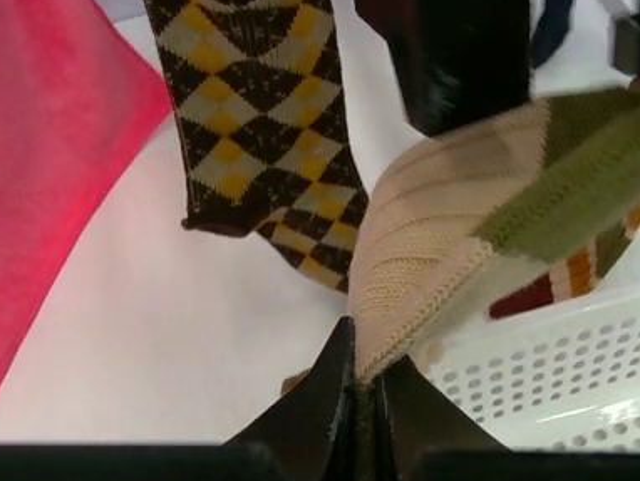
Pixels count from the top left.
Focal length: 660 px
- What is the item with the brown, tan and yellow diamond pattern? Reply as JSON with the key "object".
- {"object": "sock"}
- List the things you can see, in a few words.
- Socks, pink-red fabric, perforated basket, dark gripper
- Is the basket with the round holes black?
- No, the basket with the round holes is white.
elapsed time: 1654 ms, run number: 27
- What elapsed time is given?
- The elapsed time given is 1654 ms.
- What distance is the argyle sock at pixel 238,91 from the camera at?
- 27.6 centimeters.
